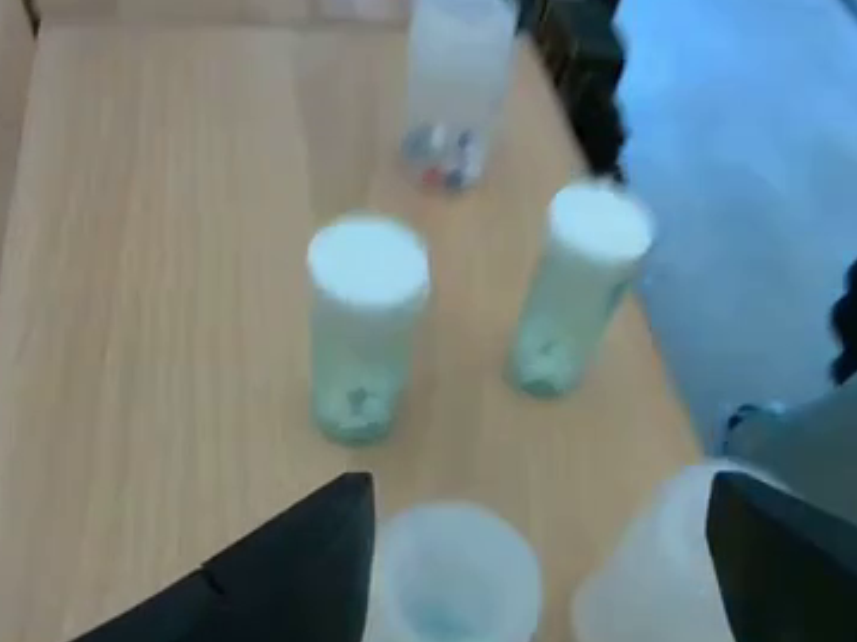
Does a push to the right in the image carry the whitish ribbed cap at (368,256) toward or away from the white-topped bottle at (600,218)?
toward
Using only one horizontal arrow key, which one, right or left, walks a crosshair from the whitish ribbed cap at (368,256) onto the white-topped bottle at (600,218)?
right
